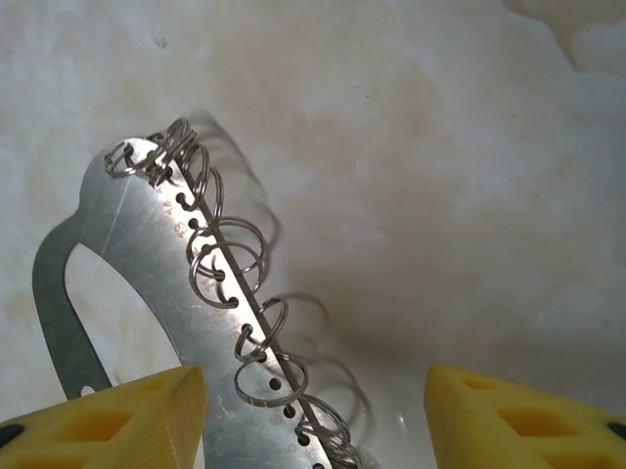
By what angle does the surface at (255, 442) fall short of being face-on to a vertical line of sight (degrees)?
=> 1 degree.
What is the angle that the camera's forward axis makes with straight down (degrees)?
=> 11 degrees.
